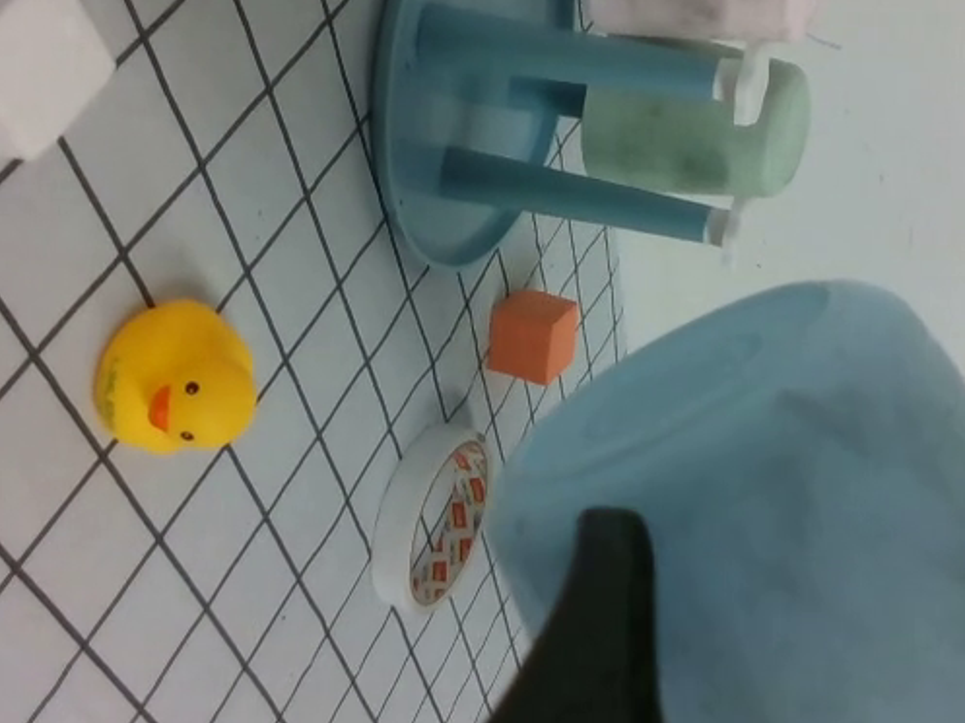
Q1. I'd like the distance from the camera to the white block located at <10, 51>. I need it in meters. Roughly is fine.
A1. Roughly 0.26 meters

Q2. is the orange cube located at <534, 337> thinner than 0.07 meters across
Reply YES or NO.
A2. YES

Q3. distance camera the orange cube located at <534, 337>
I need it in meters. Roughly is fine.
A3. Roughly 0.62 meters

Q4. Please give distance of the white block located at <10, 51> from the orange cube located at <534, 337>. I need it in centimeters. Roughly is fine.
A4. Roughly 38 centimeters

